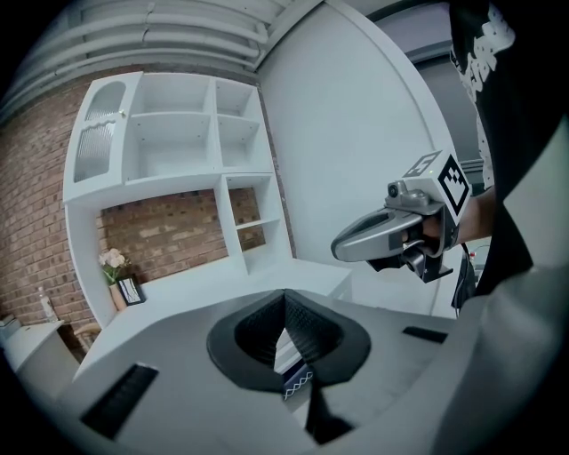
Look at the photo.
How far away from the viewer does the spot at pixel x=188, y=235 sit? Round it.
Answer:
Approx. 71 cm
How far do you reckon the spot at pixel x=385, y=151 is from the spot at pixel x=255, y=161? Round it.
Answer:
Approx. 73 cm
Not the pixel distance, the real one: how far is the spot at pixel x=399, y=292 from the spot at pixel x=188, y=235? Round it.
Answer:
Approx. 128 cm
How far does the spot at pixel x=265, y=132 lie from the point of view of this shot? Round it.
Answer:
Approx. 69 cm
Which is farther from the spot the photo was taken from, the spot at pixel x=296, y=152 or the spot at pixel x=385, y=151?
Answer:
The spot at pixel x=296, y=152
200 cm — is the spot at pixel x=255, y=161 closer than that to the camera? Return a boolean.
Answer:
True
